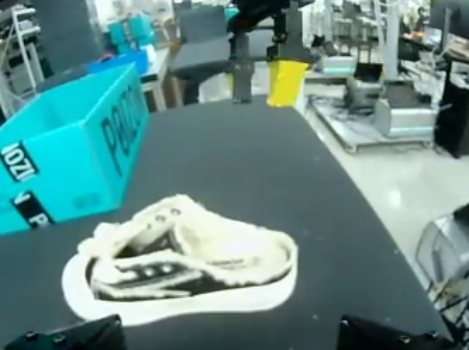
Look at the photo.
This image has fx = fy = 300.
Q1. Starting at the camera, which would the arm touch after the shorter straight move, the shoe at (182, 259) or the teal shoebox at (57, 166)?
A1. the shoe

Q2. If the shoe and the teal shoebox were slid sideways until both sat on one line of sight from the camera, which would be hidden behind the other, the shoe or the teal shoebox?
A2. the teal shoebox

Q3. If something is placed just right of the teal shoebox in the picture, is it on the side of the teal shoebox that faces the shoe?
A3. yes

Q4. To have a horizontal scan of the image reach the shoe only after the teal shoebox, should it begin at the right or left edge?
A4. left

